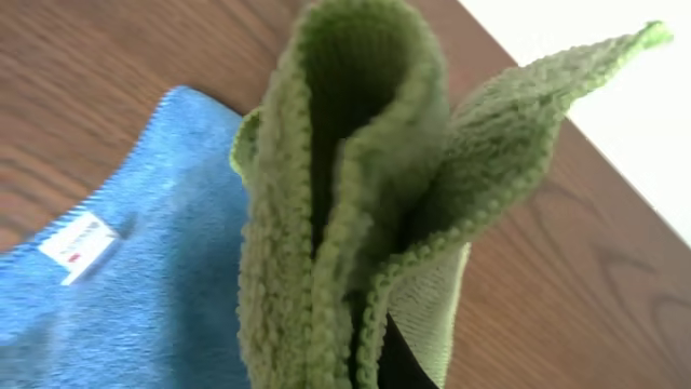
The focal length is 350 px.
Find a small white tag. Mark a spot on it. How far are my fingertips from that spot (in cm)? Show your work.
Where the fingertips would meet: pixel (344, 319), depth: about 9.5 cm
Small white tag: pixel (78, 244), depth: about 14.3 cm
Ahead = object depth - fingertip depth = 14.3 - 9.5 = 4.8 cm
Right of the fingertips: about -11.0 cm
Down from the fingertips: about -1.3 cm
Total distance = sqrt(ahead^2 + right^2 + down^2) = sqrt(4.8^2 + (-11.0)^2 + (-1.3)^2) = 12.1 cm
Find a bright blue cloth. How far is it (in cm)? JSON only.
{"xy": [133, 329], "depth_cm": 14.6}
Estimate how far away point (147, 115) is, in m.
0.164
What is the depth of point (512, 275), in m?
0.261
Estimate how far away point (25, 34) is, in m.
0.148
